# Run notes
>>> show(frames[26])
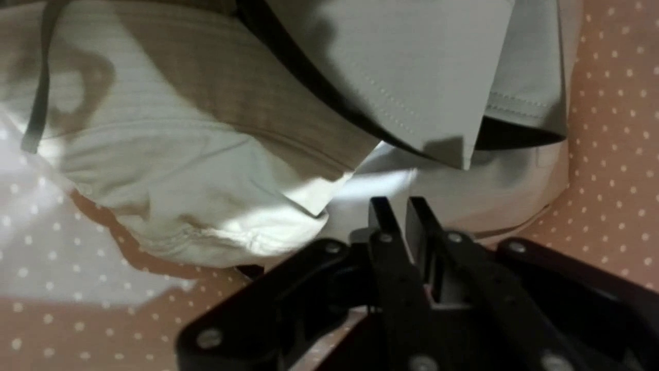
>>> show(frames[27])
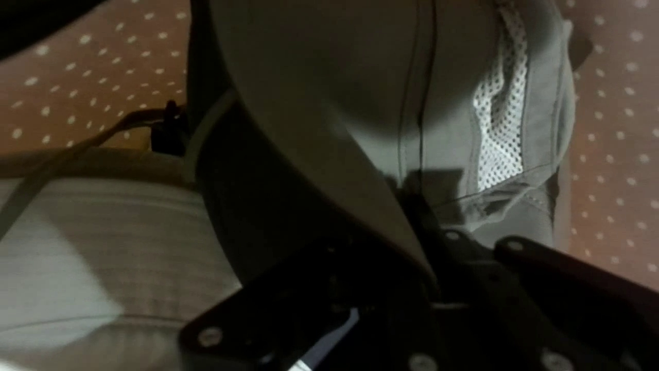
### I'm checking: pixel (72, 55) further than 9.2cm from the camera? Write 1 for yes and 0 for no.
1

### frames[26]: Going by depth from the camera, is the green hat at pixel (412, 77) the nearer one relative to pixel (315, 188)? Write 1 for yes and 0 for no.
1

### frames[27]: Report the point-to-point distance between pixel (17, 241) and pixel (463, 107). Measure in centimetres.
~18.0cm

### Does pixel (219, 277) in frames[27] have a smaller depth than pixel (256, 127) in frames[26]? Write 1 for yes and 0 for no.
1

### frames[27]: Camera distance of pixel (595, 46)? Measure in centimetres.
~19.7cm

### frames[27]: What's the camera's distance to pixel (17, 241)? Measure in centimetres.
~13.7cm

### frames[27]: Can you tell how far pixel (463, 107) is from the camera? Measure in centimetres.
~16.2cm

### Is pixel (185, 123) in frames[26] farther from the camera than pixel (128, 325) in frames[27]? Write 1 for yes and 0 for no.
1

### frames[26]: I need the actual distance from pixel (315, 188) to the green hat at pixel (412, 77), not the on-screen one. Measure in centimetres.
~8.6cm

